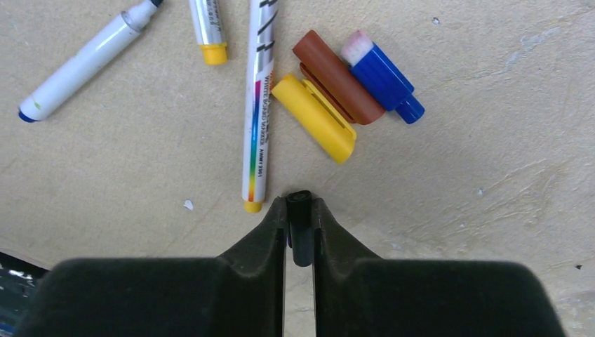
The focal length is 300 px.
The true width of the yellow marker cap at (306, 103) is 1.5 centimeters.
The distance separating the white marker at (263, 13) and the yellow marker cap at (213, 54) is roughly 2.4 centimeters.
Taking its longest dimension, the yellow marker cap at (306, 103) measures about 4.0 centimeters.
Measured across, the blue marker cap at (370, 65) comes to 1.3 centimeters.
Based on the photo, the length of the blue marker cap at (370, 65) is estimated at 4.0 centimeters.
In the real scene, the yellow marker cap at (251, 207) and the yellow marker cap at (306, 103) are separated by 5.6 centimeters, point to point.
